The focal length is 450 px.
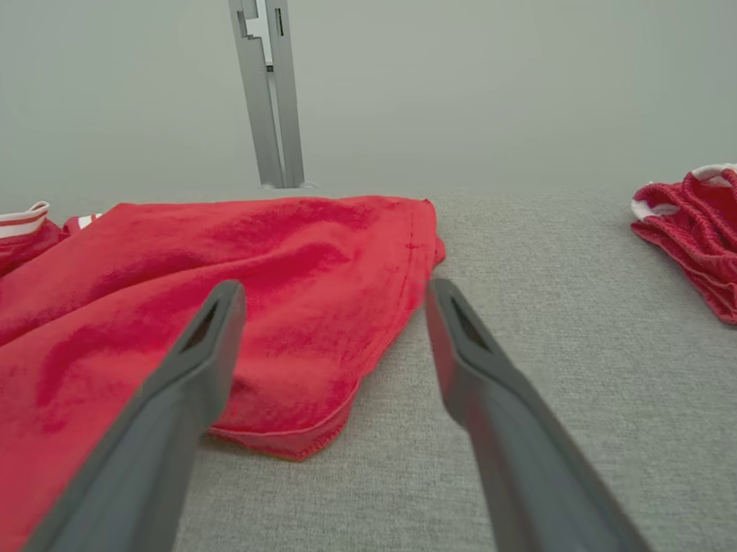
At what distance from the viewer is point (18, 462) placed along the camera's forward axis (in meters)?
0.18

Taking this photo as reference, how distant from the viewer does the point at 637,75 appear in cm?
63.4

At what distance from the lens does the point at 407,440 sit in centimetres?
20.2

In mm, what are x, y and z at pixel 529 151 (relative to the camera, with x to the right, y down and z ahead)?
(239, -188, 697)

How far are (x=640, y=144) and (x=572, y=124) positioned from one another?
107mm

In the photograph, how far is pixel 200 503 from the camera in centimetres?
17.9

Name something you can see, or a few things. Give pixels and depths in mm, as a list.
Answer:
- garment (117, 313): 217 mm

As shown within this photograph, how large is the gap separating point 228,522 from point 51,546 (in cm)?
14.0

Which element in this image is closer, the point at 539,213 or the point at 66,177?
the point at 539,213

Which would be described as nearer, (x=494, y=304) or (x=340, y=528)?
(x=340, y=528)

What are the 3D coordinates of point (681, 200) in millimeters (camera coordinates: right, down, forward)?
(201, -49, 308)

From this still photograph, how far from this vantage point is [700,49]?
61.6cm

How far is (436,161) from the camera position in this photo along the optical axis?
71.2 centimetres

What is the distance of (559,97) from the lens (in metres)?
0.65

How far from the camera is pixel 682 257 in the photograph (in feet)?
0.97

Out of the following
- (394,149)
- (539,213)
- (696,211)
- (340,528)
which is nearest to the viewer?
(340,528)

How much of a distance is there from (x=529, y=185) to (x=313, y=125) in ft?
1.15

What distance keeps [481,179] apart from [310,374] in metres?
0.60
